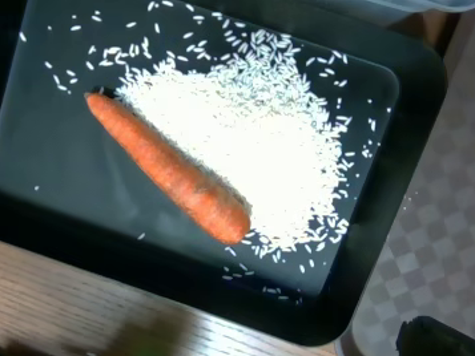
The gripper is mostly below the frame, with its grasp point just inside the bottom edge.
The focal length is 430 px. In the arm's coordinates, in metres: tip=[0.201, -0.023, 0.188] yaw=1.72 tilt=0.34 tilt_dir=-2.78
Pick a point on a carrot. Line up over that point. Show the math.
Carrot: pixel (202, 197)
Going straight down, the gripper lands at: (211, 210)
Offset right in the image ≈ -0.005 m
Offset up in the image ≈ 0.008 m
Image right, in the arm's axes = (cos(yaw), sin(yaw)) = (cos(1.72), sin(1.72)) = (-0.149, 0.989)
Image up, in the arm's axes = (-sin(yaw), cos(yaw)) = (-0.989, -0.149)
Move = offset right × image right + offset up × image up = -0.005 × (-0.149, 0.989) + 0.008 × (-0.989, -0.149) = (-0.007, -0.006) m
New position = tip + move = (0.201, -0.023) + (-0.007, -0.006) = (0.194, -0.029) m
Distance to move = √((-0.007)² + (-0.006)²) = 0.009 m
Lined up before the move (within 0.02 m)? 0.009 < 0.02, so yes
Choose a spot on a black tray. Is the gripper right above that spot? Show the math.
Black tray: pixel (24, 142)
Going straight down, the gripper lands at: (211, 210)
Offset right in the image ≈ -0.130 m
Offset up in the image ≈ 0.039 m
Image right, in the arm's axes = (cos(yaw), sin(yaw)) = (cos(1.72), sin(1.72)) = (-0.149, 0.989)
Image up, in the arm's axes = (-sin(yaw), cos(yaw)) = (-0.989, -0.149)
Move = offset right × image right + offset up × image up = -0.130 × (-0.149, 0.989) + 0.039 × (-0.989, -0.149) = (-0.019, -0.134) m
New position = tip + move = (0.201, -0.023) + (-0.019, -0.134) = (0.182, -0.157) m
Distance to move = √((-0.019)² + (-0.134)²) = 0.135 m
Lined up (within 0.02 m)? 0.135 ≥ 0.02, so no
